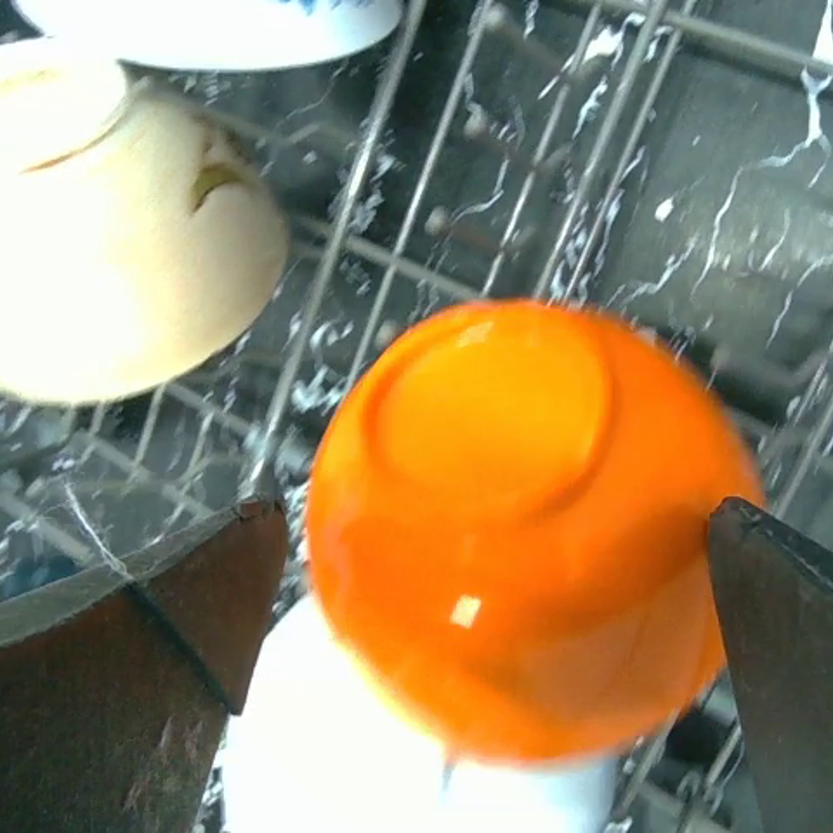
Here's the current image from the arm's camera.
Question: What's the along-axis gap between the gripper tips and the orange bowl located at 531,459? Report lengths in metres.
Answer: Approx. 0.006m.

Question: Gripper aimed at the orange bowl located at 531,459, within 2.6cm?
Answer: Yes.

